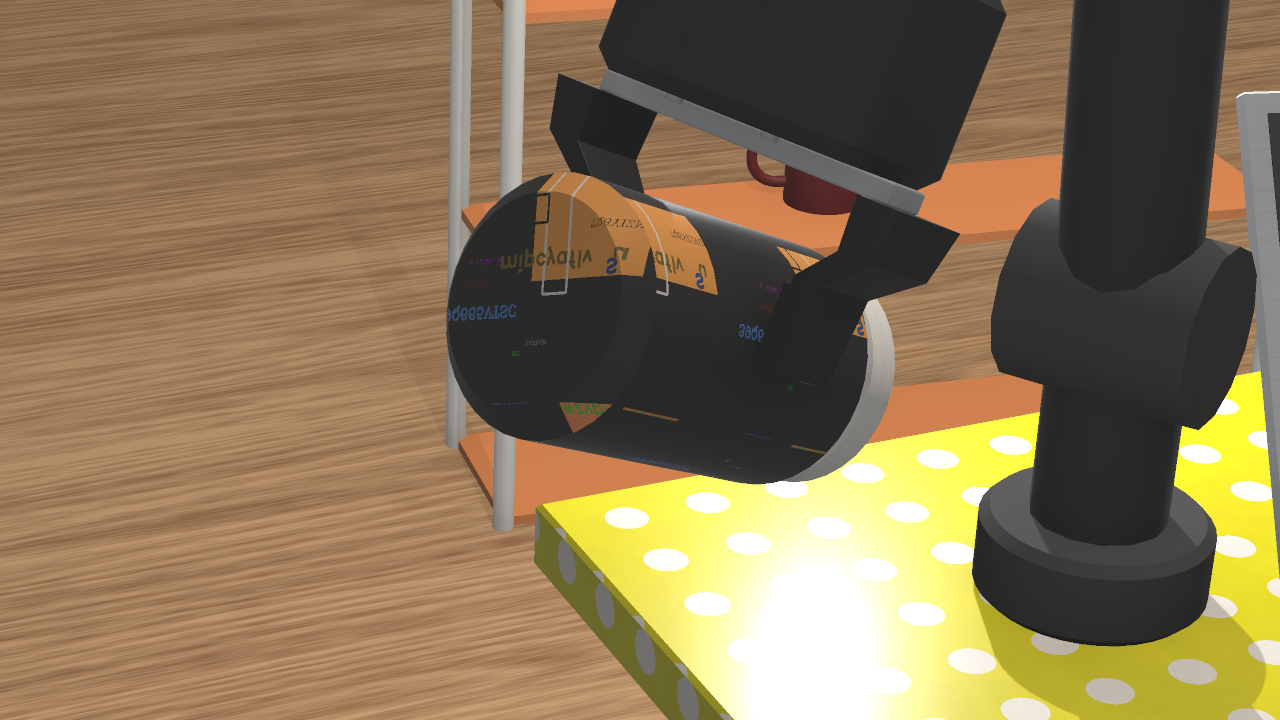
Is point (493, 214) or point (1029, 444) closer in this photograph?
point (493, 214)

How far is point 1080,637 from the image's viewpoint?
39.93 inches

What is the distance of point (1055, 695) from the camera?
0.986 m

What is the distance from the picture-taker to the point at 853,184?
67.9 cm

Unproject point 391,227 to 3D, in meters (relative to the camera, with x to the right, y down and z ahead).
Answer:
(-0.274, -0.146, 2.960)

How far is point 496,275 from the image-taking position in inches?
26.66

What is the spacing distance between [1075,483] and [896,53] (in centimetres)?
38.2

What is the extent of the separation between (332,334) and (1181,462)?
5.365 ft

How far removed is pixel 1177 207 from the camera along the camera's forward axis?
0.957 meters

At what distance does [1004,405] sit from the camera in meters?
2.596

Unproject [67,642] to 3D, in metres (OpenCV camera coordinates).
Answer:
(-0.458, 0.226, 2.153)

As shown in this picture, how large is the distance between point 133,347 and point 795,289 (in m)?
2.048

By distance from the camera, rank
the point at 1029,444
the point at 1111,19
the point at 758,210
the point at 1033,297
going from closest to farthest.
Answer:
the point at 1111,19 < the point at 1033,297 < the point at 1029,444 < the point at 758,210

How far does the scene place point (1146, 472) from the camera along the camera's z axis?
1.007 meters

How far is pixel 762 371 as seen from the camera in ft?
2.262

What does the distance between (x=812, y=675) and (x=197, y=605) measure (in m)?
1.297

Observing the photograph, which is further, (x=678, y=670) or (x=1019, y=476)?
(x=1019, y=476)

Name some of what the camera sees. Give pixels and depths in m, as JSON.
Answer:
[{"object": "jar", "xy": [649, 337], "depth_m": 0.652}]
